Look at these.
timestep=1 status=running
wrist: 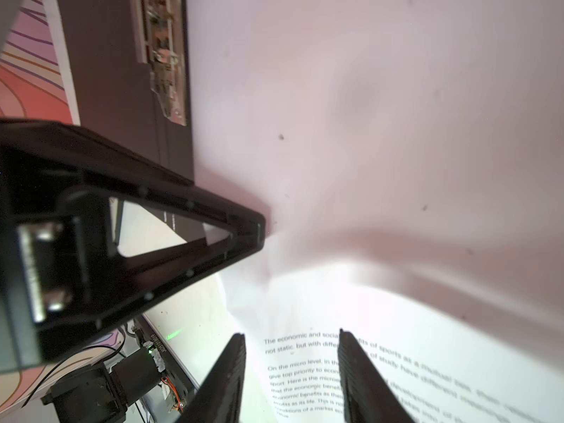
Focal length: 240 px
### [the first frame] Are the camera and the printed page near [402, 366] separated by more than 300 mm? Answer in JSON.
{"value": false}

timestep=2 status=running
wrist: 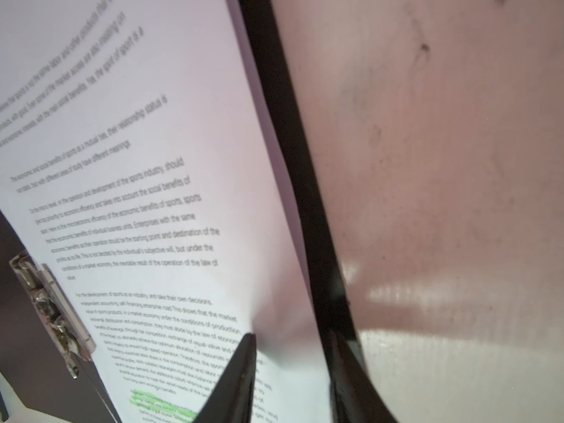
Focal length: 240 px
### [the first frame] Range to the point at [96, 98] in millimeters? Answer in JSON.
{"value_mm": 307}

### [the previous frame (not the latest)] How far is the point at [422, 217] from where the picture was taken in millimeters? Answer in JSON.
{"value_mm": 93}

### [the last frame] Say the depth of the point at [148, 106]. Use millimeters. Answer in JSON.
{"value_mm": 82}

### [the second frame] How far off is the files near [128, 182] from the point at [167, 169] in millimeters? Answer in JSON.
{"value_mm": 25}

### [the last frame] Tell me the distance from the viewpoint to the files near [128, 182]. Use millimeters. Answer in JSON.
{"value_mm": 100}

